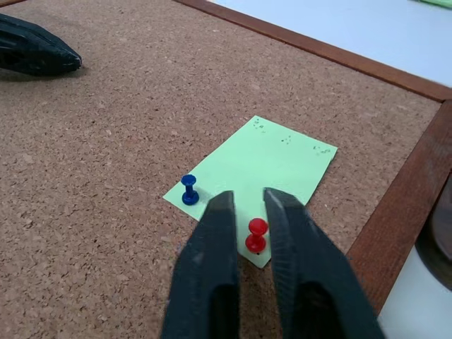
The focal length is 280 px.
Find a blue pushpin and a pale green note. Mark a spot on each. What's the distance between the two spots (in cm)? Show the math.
Blue pushpin: at (188, 191), depth ≈ 12.0 cm
Pale green note: at (272, 155), depth ≈ 14.2 cm
Offset across the image ≈ 4.4 cm
Depth offset = 14.2 - 12.0 = 2.2 cm
Distance = √(offset across the image² + depth offset²) = √(4.4² + 2.2²) = 4.9 cm
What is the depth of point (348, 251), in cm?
10.8
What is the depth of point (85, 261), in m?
0.106
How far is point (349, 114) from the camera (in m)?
0.164
